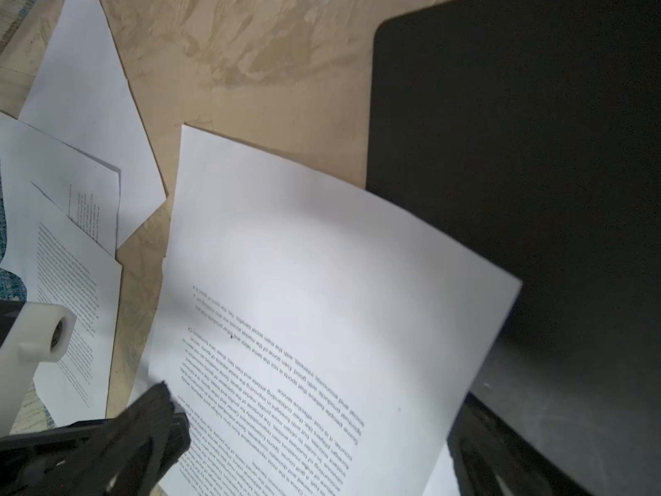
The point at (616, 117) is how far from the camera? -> 9.9cm
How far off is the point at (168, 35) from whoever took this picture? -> 18.2cm
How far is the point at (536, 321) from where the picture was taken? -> 11.5cm
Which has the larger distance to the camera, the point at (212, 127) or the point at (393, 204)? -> The point at (212, 127)
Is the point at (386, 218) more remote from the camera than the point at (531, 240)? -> Yep
